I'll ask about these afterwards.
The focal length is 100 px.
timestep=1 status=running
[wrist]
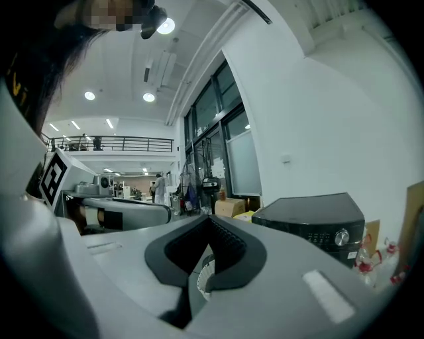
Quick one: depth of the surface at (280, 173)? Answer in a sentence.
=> The z-distance from the camera to the surface at (280, 173) is 1029 mm.
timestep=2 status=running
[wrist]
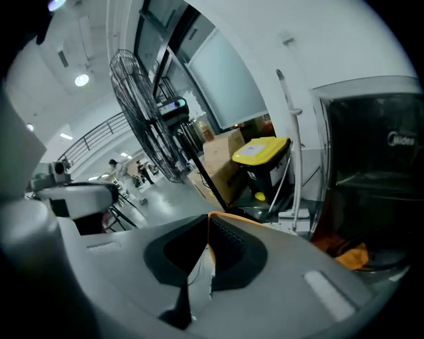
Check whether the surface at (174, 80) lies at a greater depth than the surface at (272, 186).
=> yes
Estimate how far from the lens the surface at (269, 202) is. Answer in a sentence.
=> Looking through the camera, the surface at (269, 202) is about 809 mm away.
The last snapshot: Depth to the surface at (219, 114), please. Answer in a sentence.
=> The scene depth at the surface at (219, 114) is 1440 mm.
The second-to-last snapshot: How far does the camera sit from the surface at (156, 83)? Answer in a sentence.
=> The camera sees the surface at (156, 83) at a depth of 3018 mm.
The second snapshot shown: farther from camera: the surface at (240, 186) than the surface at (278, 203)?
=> yes
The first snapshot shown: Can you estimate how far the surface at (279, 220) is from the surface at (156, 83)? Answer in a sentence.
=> The Euclidean distance from the surface at (156, 83) to the surface at (279, 220) measures 5115 mm.
